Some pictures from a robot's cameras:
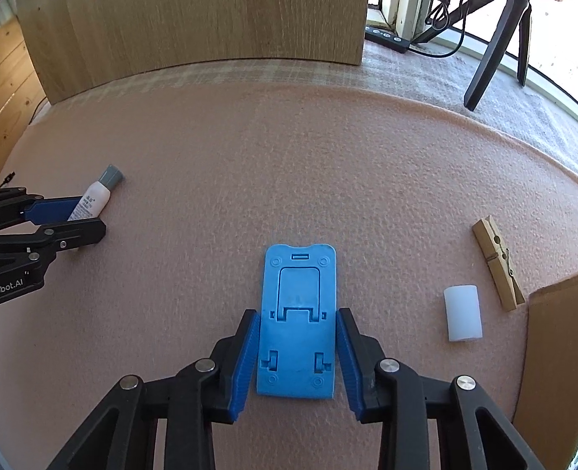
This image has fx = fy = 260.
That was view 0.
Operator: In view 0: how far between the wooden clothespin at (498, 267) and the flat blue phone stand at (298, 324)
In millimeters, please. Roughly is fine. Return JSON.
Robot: {"result_mm": 121}
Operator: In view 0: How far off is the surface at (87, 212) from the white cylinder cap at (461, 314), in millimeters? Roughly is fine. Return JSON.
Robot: {"result_mm": 248}
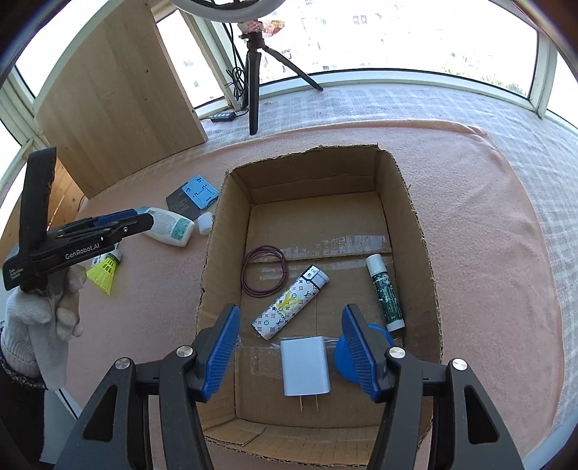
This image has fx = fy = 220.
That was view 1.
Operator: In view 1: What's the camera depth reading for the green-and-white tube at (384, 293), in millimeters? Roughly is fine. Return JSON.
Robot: {"result_mm": 173}
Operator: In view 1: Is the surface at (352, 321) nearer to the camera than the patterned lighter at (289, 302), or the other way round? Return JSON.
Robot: {"result": "surface at (352, 321)"}
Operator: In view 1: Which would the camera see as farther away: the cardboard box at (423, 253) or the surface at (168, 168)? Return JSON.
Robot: {"result": "surface at (168, 168)"}
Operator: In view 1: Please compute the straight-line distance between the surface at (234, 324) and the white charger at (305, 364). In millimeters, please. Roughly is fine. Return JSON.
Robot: {"result_mm": 81}
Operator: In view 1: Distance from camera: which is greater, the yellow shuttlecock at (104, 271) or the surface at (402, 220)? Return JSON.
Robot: {"result": "yellow shuttlecock at (104, 271)"}
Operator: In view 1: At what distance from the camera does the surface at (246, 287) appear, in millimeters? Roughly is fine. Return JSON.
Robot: {"result_mm": 224}
